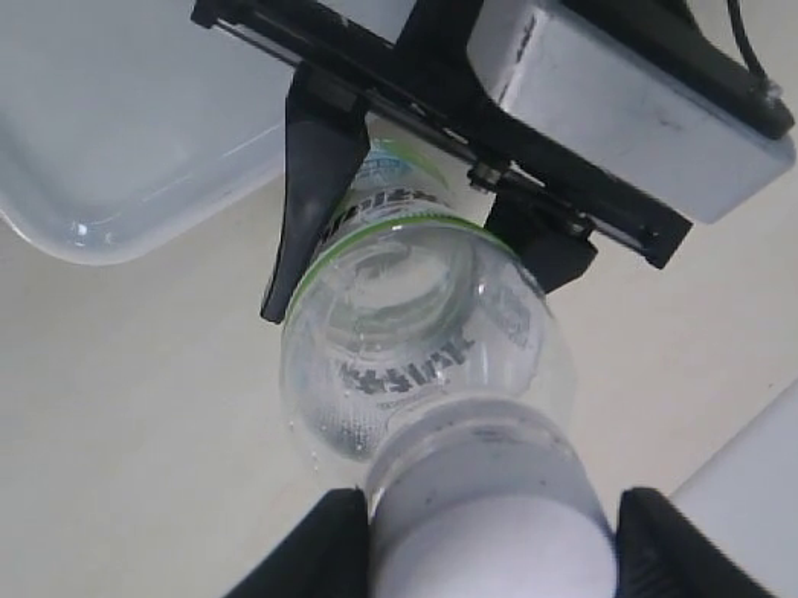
the white tray at (141,115) left/right of gripper = left
lateral and vertical fingertip move to the white bottle cap at (469,502) = left 0 cm; up 2 cm
camera depth of the white tray at (141,115) = 28 cm
